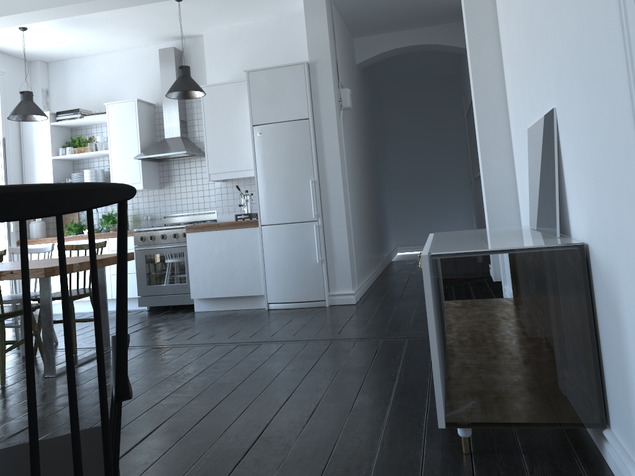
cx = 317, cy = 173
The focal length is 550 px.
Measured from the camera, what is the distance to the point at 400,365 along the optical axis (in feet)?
10.2

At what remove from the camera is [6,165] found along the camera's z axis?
620 centimetres

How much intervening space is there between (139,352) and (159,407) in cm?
135

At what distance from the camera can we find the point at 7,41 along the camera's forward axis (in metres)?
6.11

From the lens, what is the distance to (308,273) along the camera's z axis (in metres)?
5.21

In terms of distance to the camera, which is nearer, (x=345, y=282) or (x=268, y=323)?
(x=268, y=323)

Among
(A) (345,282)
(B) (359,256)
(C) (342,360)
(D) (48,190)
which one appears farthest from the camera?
(B) (359,256)

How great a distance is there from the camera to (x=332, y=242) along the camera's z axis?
5.26m

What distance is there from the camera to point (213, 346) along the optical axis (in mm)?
3973

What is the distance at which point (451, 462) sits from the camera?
6.31ft

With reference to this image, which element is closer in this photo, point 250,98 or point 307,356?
point 307,356

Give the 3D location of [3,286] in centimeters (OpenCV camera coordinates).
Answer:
(-790, 285, 1373)

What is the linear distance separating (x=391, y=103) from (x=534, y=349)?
189 inches

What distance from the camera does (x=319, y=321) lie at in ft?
14.9

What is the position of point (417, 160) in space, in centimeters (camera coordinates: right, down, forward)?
(181, -22, 986)

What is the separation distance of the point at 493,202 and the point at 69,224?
210 inches

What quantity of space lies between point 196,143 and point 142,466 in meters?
4.66

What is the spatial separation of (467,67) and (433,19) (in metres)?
0.85

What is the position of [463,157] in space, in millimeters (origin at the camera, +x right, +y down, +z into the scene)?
(2589, -270, 9679)

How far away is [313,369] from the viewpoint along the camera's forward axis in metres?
3.18

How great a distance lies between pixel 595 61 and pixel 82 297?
13.3 ft

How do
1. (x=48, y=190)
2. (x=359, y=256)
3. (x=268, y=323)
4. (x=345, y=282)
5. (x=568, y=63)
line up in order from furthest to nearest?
(x=359, y=256), (x=345, y=282), (x=268, y=323), (x=568, y=63), (x=48, y=190)

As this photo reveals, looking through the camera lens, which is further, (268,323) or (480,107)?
(268,323)
